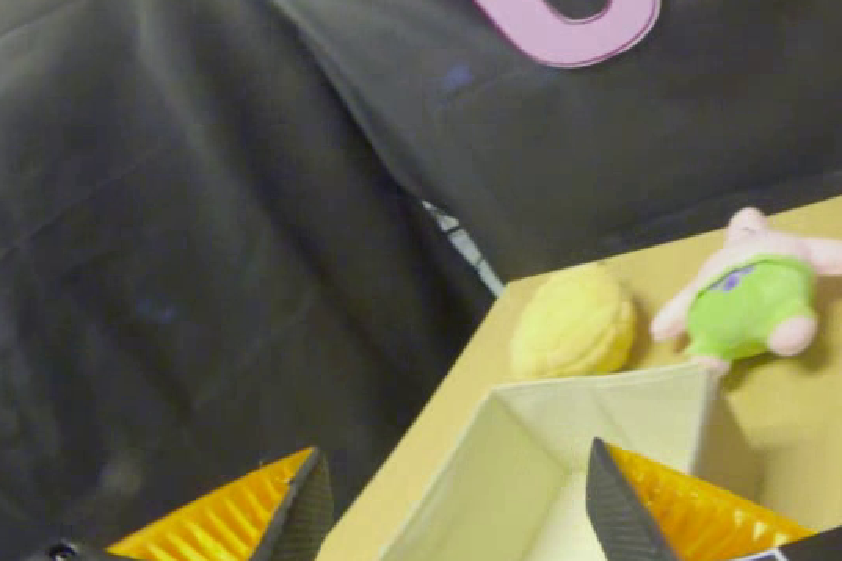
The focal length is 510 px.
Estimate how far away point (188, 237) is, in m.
0.739
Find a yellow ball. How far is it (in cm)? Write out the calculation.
Location: (576, 328)
Edges: (518, 324), (636, 315)
Size in pixels = √((636 - 518)² + (324 - 315)²) = 118 px
Actual size ≈ 14.4 cm
Depth = focal length × actual size / size in pixels = 510 × 14.4 / 118 = 62.2 cm
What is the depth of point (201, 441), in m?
0.642
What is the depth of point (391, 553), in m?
0.307
